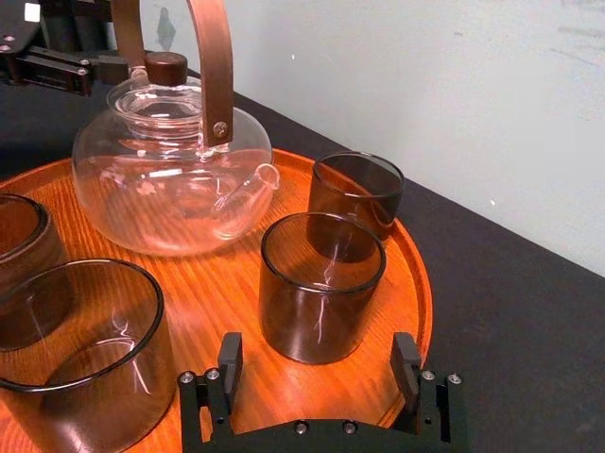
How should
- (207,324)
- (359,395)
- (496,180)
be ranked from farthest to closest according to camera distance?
1. (496,180)
2. (207,324)
3. (359,395)

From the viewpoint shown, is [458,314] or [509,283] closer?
[458,314]

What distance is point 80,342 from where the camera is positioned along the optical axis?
199 millimetres

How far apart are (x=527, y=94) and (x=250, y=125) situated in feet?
0.77

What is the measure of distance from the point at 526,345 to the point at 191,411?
21.2cm

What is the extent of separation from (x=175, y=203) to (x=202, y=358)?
0.313 ft

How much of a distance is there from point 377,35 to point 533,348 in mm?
331

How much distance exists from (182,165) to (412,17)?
10.94 inches

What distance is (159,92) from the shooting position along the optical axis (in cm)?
24.2

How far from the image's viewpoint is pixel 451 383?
14.7 cm

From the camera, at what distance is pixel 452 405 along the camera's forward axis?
142 mm

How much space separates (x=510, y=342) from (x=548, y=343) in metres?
0.03

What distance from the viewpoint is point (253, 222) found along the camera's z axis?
0.26 m

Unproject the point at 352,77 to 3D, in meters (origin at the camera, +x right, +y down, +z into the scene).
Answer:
(0.056, -0.181, 0.433)

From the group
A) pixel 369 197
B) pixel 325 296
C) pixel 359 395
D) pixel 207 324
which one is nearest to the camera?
pixel 325 296

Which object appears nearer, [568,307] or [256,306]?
[256,306]

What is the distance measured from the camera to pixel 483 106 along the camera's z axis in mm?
340

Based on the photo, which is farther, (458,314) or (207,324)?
(458,314)

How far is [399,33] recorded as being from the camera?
373 mm

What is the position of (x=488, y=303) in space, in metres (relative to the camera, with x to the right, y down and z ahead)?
(0.133, 0.052, 0.268)

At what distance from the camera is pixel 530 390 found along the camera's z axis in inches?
8.44

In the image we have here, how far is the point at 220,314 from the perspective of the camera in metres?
0.23

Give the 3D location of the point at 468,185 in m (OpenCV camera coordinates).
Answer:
(0.166, -0.048, 0.376)
